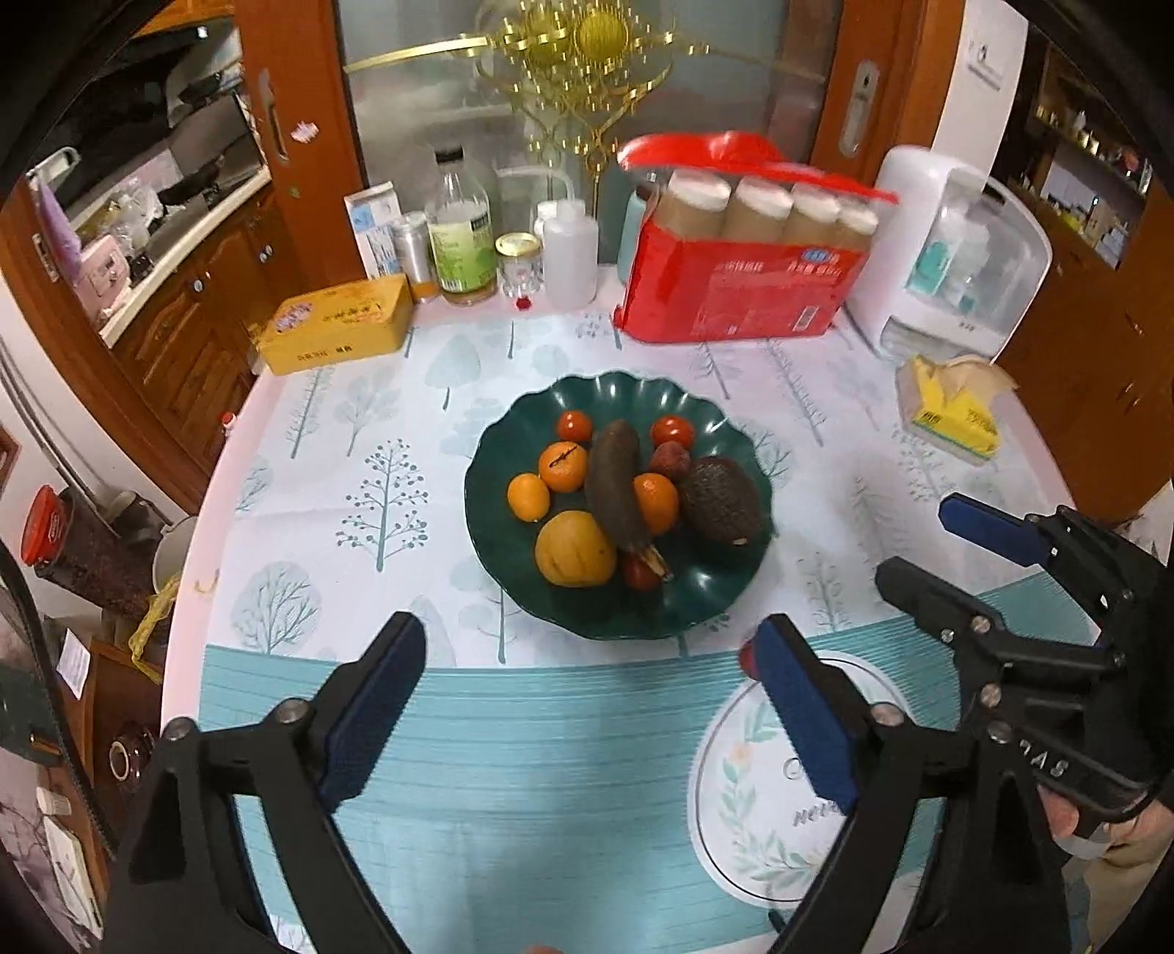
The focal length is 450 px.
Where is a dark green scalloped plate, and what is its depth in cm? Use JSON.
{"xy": [698, 599], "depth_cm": 30.4}
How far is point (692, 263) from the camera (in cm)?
35.5
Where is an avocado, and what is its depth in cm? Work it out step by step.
Location: (720, 500)
Opposite edges: (706, 457), (736, 545)
Apparent size = sqrt((736 - 706)^2 + (545 - 457)^2) = 93 px
Real size: about 6.6 cm
Depth = focal length * real size / apparent size = 450 * 6.6 / 93 = 31.9 cm
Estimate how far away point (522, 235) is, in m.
0.47
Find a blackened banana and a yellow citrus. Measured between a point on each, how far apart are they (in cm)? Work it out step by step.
Blackened banana: at (615, 481), depth: about 29.4 cm
Yellow citrus: at (574, 551), depth: about 28.3 cm
Difference across the image: about 5.1 cm
Depth difference = 29.4 - 28.3 = 1.1 cm
Straight-line distance = sqrt(difference across the image^2 + depth difference^2) = sqrt(5.1^2 + 1.1^2) = 5.2 cm
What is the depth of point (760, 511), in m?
0.31
